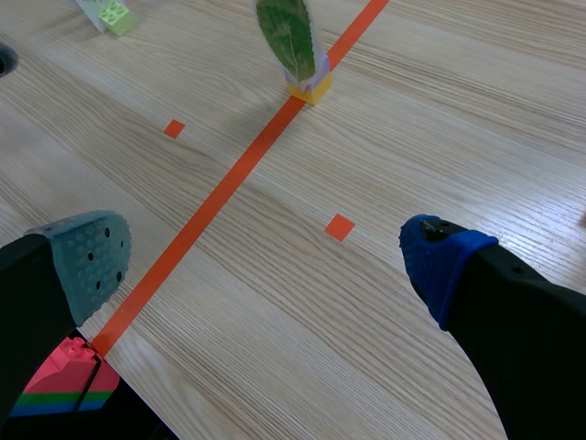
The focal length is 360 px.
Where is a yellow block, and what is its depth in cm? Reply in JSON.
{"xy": [312, 96], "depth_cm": 35.8}
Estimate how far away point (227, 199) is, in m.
0.345
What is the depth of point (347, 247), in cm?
30.4
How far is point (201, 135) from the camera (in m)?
0.382
